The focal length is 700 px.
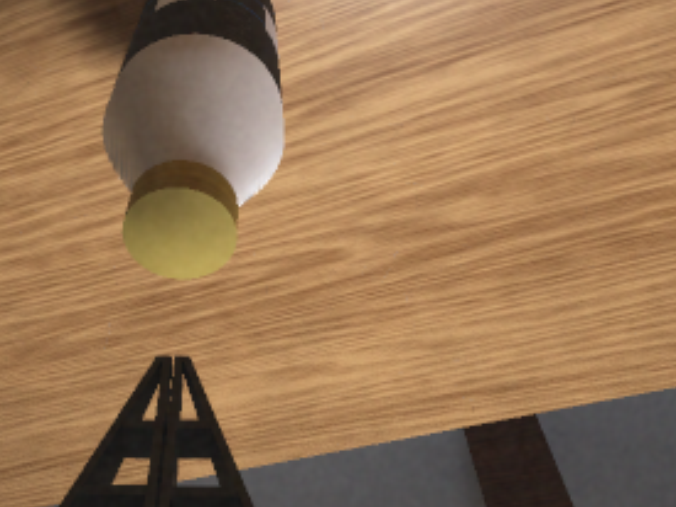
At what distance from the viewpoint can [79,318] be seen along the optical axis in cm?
41.4

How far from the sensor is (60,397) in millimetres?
457

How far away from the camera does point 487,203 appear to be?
388 mm

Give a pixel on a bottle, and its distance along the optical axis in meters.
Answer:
(195, 111), 0.189 meters

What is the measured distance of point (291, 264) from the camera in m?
0.402

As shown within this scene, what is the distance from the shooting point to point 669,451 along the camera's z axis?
209.8cm

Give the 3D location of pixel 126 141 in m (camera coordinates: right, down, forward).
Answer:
(-0.062, -0.032, 0.194)

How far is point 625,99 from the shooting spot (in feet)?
1.169

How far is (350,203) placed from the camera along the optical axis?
37.9 centimetres

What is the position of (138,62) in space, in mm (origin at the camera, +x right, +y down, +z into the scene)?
(-61, -58, 202)

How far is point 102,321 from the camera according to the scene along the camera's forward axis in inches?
16.40
